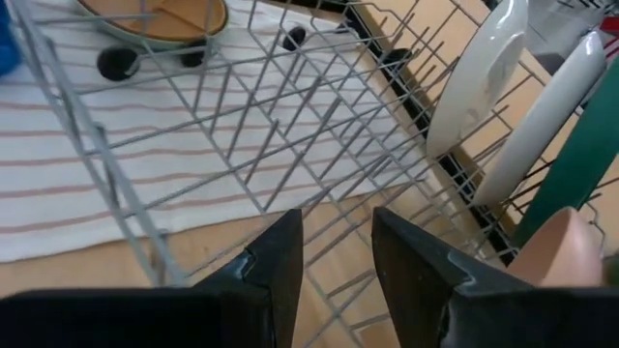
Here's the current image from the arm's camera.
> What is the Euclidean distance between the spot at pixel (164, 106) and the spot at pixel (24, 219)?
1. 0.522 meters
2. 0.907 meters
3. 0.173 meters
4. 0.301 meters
3
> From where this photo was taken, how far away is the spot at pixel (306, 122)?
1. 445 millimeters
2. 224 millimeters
1
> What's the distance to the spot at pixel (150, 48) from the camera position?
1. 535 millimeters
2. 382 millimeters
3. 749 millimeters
2
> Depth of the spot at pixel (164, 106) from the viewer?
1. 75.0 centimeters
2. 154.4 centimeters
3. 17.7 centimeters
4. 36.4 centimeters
4
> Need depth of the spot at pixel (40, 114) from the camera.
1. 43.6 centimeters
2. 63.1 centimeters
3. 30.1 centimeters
3
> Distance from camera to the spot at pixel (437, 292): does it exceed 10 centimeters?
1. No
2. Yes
1
